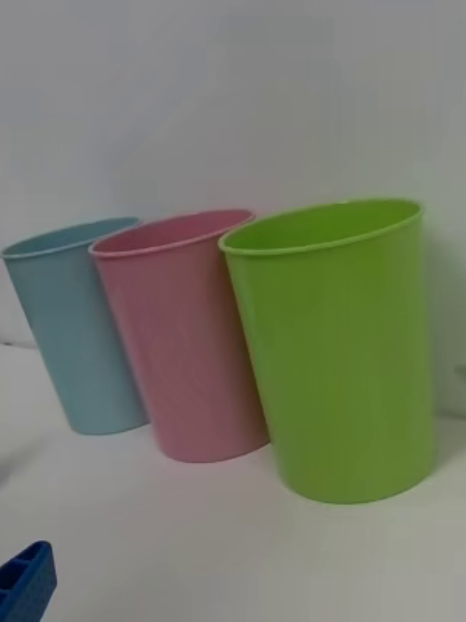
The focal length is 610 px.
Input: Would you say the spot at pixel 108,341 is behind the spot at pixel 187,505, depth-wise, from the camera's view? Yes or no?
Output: Yes
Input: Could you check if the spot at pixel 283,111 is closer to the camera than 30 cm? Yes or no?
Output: No
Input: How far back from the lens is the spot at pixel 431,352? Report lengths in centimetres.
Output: ~57.8 cm
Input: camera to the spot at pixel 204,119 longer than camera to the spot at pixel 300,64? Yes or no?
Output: Yes
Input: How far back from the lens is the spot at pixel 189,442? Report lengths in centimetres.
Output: ~60.8 cm
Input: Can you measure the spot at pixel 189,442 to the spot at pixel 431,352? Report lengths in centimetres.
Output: ~25.6 cm
